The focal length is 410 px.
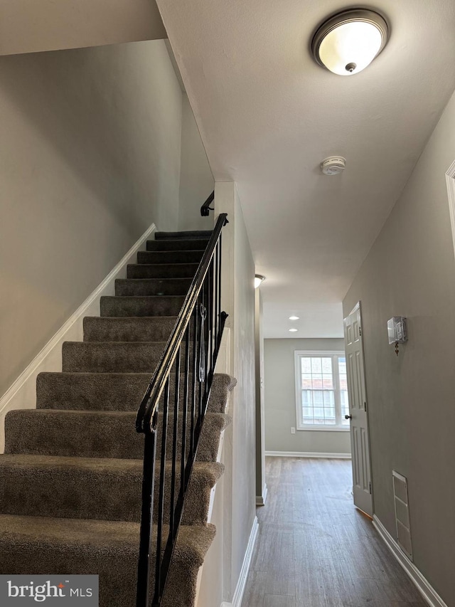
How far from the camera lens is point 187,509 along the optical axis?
1612 millimetres

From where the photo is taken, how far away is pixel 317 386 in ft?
31.3

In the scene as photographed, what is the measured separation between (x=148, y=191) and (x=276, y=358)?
20.2 ft

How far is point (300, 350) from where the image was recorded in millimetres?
9703

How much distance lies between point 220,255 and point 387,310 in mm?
1517

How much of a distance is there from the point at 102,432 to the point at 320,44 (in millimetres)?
1888

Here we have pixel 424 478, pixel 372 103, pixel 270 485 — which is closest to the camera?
pixel 372 103

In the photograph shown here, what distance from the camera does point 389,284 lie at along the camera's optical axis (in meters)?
3.16

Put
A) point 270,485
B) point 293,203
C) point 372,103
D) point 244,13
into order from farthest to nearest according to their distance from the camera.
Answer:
point 270,485 > point 293,203 > point 372,103 > point 244,13

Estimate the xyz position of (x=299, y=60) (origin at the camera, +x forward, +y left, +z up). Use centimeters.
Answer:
(165, -29, 97)

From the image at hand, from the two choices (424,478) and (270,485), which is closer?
(424,478)

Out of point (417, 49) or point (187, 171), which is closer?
point (417, 49)

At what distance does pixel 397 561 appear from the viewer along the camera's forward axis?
117 inches

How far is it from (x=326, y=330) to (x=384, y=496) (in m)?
5.28

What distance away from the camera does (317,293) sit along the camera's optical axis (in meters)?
5.55

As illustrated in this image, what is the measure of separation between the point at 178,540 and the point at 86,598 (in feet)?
1.09

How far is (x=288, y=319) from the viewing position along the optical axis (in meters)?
7.40

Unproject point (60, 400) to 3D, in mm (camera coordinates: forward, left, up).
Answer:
(2314, 936, -540)

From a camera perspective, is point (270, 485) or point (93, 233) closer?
point (93, 233)

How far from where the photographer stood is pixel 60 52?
268cm

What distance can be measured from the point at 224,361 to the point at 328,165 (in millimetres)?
1283

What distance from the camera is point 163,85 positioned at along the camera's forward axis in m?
5.29

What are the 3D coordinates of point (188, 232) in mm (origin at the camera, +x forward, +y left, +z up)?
(4508, 422, 774)
